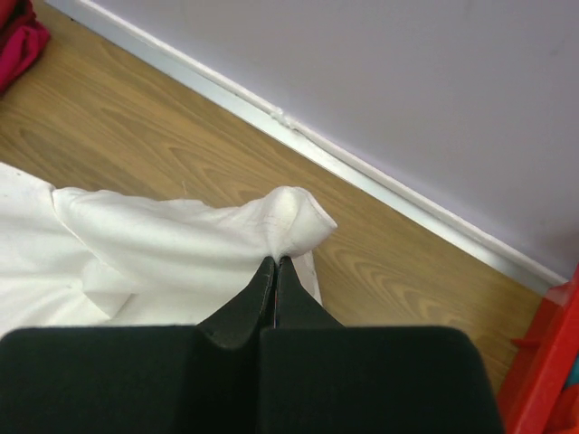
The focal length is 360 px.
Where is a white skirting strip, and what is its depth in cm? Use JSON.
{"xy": [230, 95], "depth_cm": 37.8}
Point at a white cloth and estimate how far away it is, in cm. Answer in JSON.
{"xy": [57, 237], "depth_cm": 28.3}
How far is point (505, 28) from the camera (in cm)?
16.5
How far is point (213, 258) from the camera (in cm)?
17.3
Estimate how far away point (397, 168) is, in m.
0.326
